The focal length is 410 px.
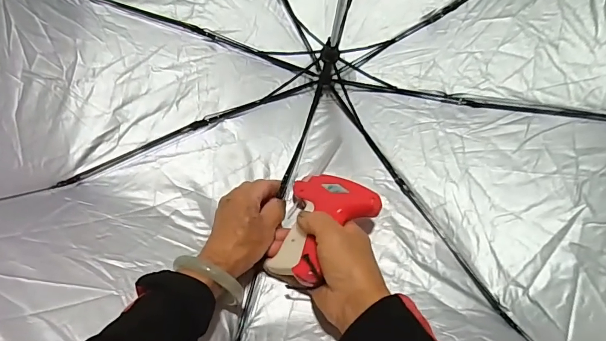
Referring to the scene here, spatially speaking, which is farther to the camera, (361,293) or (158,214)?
(158,214)

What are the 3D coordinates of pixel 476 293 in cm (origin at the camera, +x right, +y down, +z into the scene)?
(17.0, 12.2, 42.4)

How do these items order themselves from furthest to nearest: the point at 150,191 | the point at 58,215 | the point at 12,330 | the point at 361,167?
the point at 361,167 → the point at 150,191 → the point at 58,215 → the point at 12,330

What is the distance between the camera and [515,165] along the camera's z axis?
1.545 ft

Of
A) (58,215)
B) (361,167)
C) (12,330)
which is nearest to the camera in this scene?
(12,330)

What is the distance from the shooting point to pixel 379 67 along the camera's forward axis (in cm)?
53.9

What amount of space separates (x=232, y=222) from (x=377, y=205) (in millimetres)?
143

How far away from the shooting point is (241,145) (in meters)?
0.492

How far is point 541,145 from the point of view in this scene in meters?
0.473

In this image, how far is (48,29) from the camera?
45.8cm

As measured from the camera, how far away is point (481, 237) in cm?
44.6

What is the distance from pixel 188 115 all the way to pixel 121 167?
101 millimetres

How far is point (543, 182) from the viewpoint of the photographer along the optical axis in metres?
0.456

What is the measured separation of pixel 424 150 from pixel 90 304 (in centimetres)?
38.9

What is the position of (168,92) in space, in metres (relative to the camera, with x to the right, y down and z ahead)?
(-0.166, -0.095, 0.492)

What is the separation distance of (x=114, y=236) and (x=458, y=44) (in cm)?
45.8

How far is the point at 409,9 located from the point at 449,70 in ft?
0.322

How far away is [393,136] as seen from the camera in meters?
0.505

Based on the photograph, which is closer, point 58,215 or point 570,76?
point 58,215

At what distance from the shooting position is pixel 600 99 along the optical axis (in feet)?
1.583

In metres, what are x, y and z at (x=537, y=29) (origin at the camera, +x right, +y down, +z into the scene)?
(0.267, -0.162, 0.514)

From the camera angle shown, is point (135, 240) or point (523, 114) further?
point (523, 114)

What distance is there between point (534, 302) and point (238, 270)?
0.282 meters
